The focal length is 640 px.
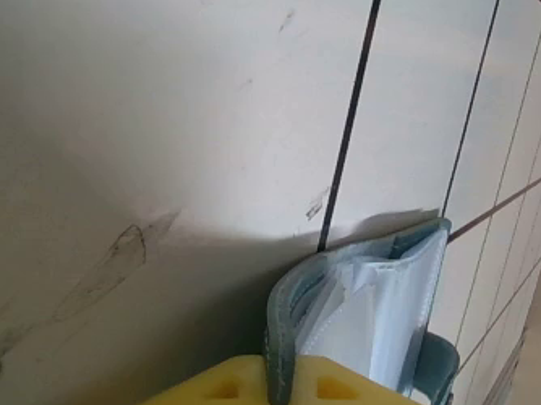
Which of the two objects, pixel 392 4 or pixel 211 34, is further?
pixel 392 4

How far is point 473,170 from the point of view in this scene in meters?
0.251

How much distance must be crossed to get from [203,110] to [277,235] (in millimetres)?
38

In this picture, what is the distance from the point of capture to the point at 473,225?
28.3 cm

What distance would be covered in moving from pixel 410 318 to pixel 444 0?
0.287ft

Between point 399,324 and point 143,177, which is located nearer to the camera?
point 143,177

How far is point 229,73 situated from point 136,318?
1.42 inches

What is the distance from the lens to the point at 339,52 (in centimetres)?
11.8

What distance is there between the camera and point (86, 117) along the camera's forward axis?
6.9cm

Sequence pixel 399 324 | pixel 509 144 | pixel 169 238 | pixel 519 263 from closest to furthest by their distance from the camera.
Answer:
pixel 169 238 → pixel 399 324 → pixel 509 144 → pixel 519 263

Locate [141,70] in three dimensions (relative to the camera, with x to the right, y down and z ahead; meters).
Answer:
(-0.015, -0.016, 0.074)

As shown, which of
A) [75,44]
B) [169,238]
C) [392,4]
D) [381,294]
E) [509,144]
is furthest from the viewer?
[509,144]

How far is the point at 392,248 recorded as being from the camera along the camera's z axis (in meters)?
0.171

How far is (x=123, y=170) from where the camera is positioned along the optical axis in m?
0.077

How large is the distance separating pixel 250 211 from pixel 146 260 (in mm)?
25

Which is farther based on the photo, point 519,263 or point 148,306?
point 519,263

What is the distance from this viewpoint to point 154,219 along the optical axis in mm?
85

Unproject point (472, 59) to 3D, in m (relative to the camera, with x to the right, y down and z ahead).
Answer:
(0.064, -0.046, 0.201)

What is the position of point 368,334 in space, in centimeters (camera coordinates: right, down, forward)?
(2.3, 3.1, 15.5)

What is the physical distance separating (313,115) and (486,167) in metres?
0.174

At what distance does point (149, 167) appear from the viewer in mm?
81

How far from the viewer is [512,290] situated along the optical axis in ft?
1.630
